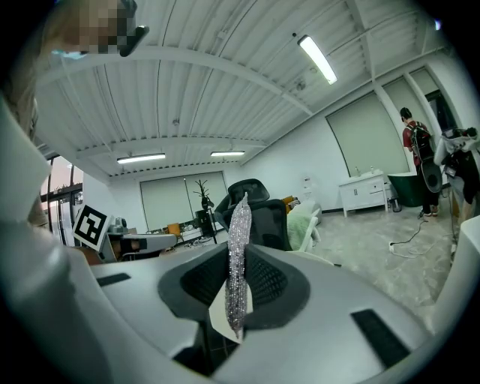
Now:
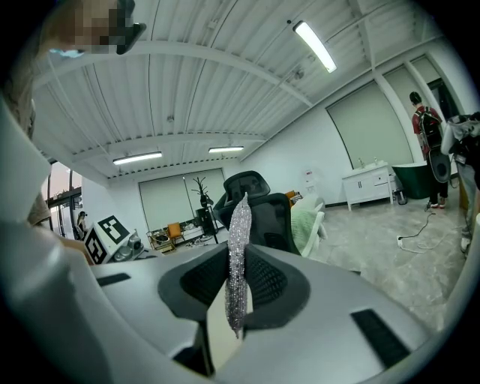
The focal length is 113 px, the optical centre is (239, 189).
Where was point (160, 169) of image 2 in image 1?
[162, 169]
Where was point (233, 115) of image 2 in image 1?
[236, 122]
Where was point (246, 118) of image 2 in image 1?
[248, 124]
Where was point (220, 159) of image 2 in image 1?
[221, 162]
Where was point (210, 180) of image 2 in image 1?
[211, 182]
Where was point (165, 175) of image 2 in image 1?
[166, 175]
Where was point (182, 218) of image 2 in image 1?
[182, 219]
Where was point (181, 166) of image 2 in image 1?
[183, 167]
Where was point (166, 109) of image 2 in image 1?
[172, 113]
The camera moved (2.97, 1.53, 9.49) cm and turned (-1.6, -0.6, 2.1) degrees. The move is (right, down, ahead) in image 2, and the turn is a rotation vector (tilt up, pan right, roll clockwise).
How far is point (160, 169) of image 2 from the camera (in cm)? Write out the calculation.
Match in image 1: (162, 169)
Lens distortion: too large to triangulate
Depth ≈ 364.8 cm
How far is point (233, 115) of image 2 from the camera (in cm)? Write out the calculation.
Match in image 1: (236, 122)
Lens distortion: too large to triangulate
Depth ≈ 237.6 cm
